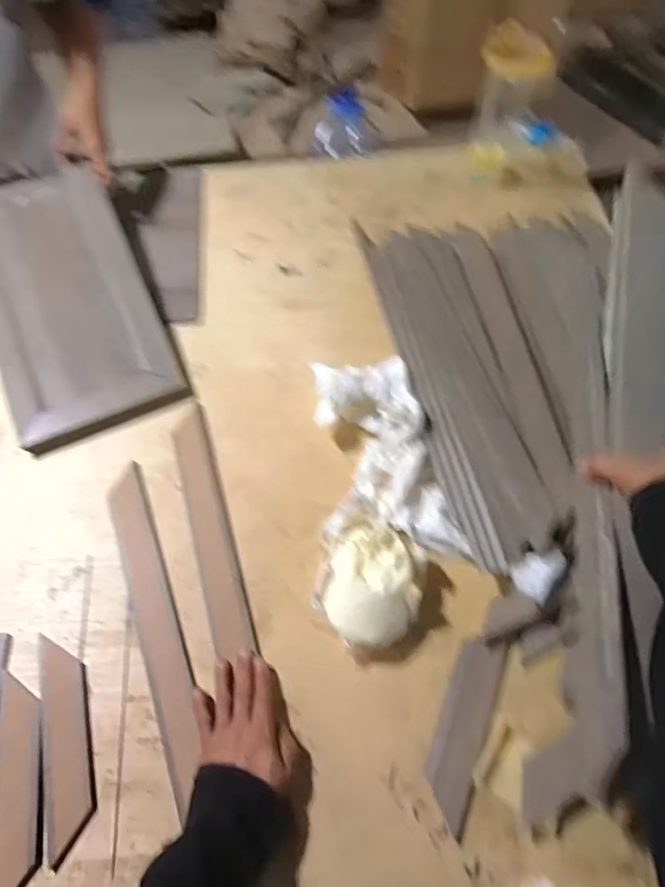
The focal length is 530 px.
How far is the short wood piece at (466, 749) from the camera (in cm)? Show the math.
Opposite edges: (503, 640), (451, 834)
True size: about 20.8 cm
Size in the image = sqrt((503 - 451)^2 + (834 - 640)^2) = 201 px
Depth = focal length * true size / size in the image = 530 * 20.8 / 201 = 54.8 cm
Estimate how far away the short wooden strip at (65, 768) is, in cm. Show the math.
Opposite edges: (50, 639), (56, 872)
True size: about 24.5 cm
Size in the image = sqrt((56 - 50)^2 + (872 - 639)^2) = 233 px
Depth = focal length * true size / size in the image = 530 * 24.5 / 233 = 55.7 cm
